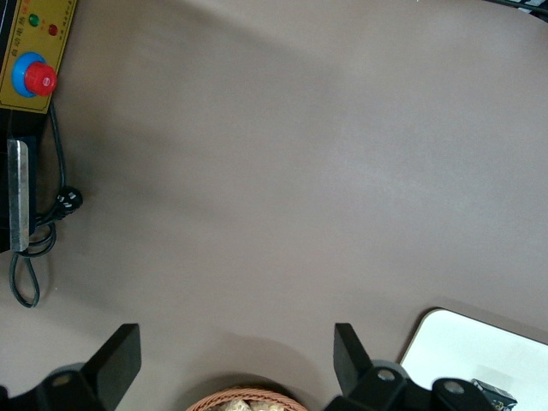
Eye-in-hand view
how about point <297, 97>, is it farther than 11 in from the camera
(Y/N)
Y
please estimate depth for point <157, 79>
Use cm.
about 48.8 cm
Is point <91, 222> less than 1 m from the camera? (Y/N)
Y
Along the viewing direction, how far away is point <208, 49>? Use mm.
about 481 mm
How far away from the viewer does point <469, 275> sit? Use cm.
about 52.1 cm
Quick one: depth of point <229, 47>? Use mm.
about 479 mm
